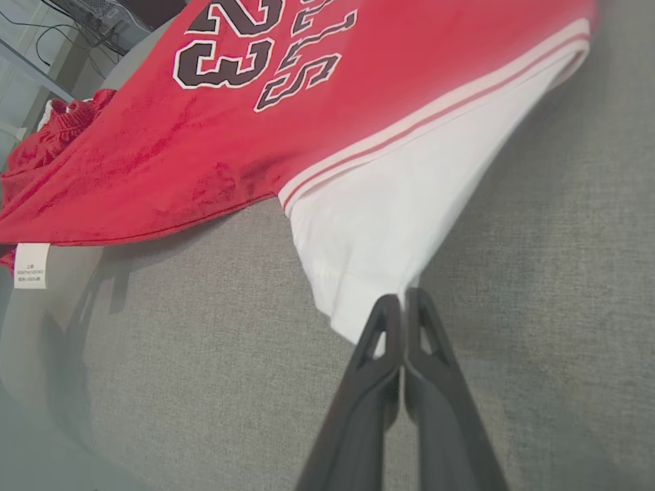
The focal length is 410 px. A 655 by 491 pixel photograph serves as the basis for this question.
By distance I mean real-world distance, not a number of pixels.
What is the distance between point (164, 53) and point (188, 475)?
0.967 ft

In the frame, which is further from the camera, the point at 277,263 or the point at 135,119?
the point at 135,119

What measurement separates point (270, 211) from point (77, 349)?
9.04 inches

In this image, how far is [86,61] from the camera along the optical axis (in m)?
1.662

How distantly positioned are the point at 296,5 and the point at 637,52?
21.5 cm

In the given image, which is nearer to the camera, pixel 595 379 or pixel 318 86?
pixel 595 379

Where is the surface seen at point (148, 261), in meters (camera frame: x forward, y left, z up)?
(0.320, 0.127, -0.011)

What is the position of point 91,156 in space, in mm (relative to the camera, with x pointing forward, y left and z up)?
(323, 169, 65)

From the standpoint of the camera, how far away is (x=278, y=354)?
212 millimetres

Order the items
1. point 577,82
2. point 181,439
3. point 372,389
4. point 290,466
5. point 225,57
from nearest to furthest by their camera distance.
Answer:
point 372,389 < point 577,82 < point 290,466 < point 181,439 < point 225,57

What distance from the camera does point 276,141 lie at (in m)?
0.229

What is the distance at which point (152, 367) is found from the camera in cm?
28.6

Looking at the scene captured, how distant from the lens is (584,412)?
12.1 cm

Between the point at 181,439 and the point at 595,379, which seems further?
the point at 181,439

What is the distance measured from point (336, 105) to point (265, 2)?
0.149m

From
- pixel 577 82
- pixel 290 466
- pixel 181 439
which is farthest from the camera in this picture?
pixel 181 439

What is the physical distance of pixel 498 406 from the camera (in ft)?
0.453

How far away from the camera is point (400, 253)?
0.144 metres

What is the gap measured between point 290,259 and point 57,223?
0.185m

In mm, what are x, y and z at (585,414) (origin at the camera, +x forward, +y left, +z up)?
(120, -82, -54)

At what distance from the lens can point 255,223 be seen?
0.810 ft

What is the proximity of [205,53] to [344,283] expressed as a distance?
241 millimetres

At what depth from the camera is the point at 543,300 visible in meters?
0.136
